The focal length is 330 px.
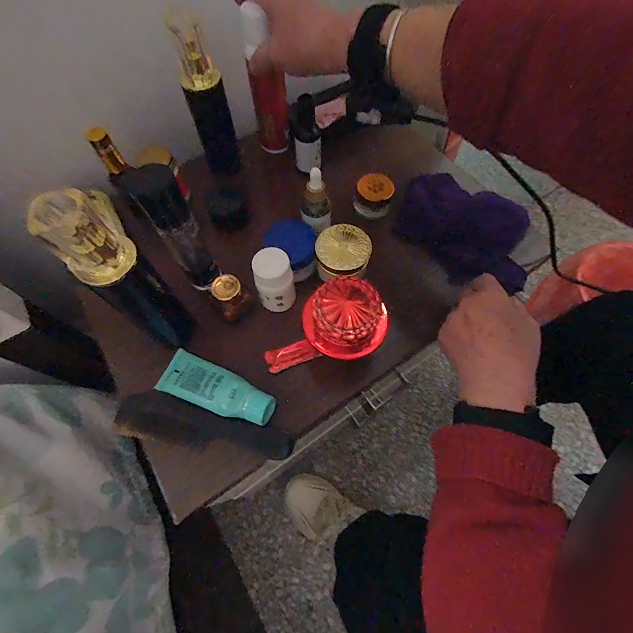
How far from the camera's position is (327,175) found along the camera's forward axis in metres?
0.469

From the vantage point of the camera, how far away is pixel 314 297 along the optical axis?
10.69 inches

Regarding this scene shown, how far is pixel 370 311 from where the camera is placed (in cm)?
26.2

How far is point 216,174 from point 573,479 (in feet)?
2.952

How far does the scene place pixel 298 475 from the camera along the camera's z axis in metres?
0.663

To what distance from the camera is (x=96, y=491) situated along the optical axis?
0.347 metres

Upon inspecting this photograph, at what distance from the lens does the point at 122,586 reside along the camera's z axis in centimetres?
30.3

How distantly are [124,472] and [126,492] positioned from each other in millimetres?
23

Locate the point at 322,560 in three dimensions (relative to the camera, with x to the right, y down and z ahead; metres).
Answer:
(0.012, 0.478, 0.646)

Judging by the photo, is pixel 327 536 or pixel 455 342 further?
pixel 327 536

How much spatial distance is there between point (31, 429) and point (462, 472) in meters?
0.399

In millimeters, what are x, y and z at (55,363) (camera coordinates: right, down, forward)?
(-301, 54, 380)

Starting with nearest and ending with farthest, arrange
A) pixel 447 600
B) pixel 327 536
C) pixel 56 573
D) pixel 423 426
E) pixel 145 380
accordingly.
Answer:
1. pixel 447 600
2. pixel 56 573
3. pixel 145 380
4. pixel 327 536
5. pixel 423 426

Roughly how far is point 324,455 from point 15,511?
21.27 inches

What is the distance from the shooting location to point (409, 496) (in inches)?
27.26

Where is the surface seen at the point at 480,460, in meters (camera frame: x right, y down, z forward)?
(0.112, 0.098, 0.224)

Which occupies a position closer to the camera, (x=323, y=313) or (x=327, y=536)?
(x=323, y=313)

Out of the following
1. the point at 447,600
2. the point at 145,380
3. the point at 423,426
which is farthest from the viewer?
the point at 423,426

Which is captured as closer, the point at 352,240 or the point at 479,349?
the point at 479,349

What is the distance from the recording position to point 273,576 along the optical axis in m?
0.638

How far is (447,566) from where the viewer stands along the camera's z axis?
0.222 meters

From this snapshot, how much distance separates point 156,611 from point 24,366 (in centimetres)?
29.6

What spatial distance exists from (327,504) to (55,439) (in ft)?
1.450
